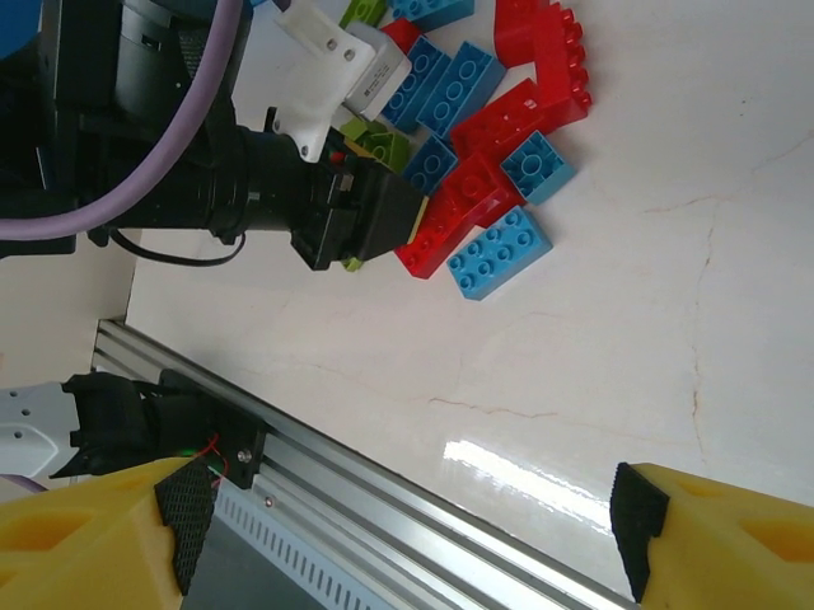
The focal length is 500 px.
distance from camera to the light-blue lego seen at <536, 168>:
12 inches
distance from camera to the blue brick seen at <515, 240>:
12 inches
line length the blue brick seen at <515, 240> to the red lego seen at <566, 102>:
3 inches
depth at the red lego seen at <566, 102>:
12 inches
